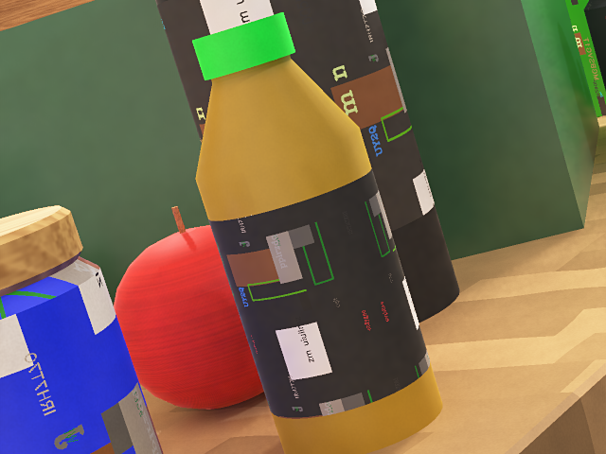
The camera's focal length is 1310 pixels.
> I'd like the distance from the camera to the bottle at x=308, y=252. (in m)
0.396 meters from the camera.
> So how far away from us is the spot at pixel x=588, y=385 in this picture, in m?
Its depth is about 0.409 meters.
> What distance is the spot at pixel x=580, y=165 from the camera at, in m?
It's roughly 0.683 meters from the lens.
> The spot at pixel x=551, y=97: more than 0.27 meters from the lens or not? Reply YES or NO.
YES
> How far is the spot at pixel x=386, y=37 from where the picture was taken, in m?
Roughly 0.617 meters from the viewpoint.
